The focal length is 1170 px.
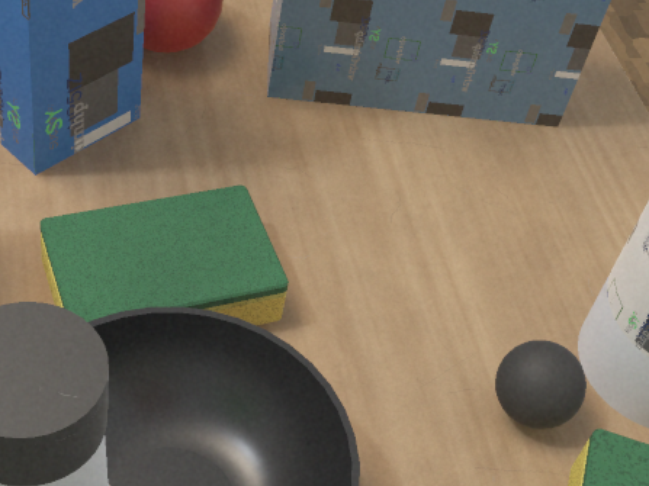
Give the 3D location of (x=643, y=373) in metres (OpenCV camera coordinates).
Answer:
(0.133, 0.055, 0.492)

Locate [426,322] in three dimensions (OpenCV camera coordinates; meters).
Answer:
(0.046, 0.036, 0.530)

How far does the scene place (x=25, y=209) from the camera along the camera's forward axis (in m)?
0.54

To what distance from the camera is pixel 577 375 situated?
1.578ft

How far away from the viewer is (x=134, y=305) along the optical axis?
1.567 feet

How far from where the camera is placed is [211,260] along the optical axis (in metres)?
0.50

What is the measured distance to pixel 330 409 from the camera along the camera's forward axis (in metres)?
0.44

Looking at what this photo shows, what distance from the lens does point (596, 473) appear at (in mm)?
454

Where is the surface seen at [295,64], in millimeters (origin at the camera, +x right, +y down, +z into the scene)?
(-15, -91, 597)

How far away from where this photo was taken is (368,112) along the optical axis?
618 mm

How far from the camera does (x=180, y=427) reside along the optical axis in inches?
18.46

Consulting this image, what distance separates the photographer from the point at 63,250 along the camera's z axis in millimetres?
491
